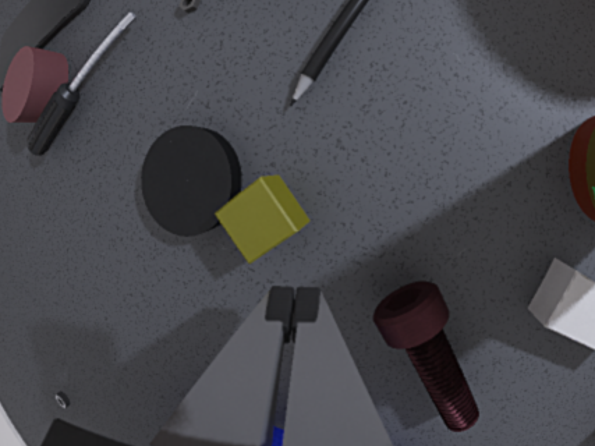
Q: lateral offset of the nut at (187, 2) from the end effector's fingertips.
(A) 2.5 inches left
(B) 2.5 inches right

(A)

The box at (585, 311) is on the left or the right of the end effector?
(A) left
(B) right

(B)

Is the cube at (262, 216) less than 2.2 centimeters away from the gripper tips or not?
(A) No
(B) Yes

(A)

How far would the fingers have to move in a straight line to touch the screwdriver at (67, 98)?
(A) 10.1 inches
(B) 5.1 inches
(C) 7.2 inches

(C)

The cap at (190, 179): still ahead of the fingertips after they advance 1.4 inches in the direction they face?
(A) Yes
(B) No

(A)

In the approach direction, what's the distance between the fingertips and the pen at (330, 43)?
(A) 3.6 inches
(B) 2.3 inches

(B)

